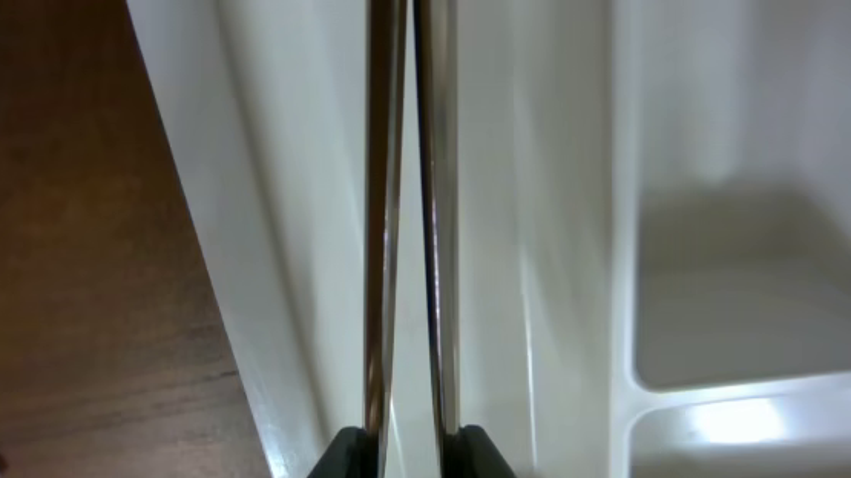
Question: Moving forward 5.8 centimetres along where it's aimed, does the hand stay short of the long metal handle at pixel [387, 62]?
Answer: Yes.

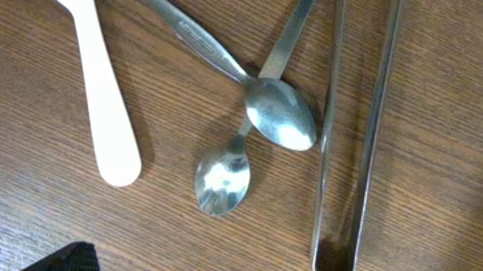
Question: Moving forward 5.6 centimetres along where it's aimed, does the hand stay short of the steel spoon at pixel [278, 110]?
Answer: Yes.

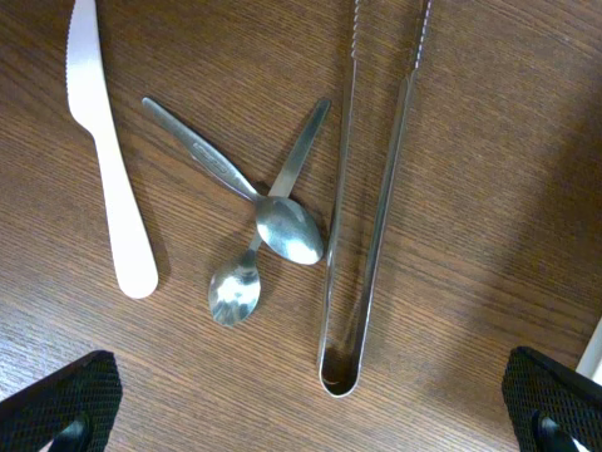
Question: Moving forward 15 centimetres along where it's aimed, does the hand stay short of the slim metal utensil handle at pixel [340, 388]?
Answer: No.

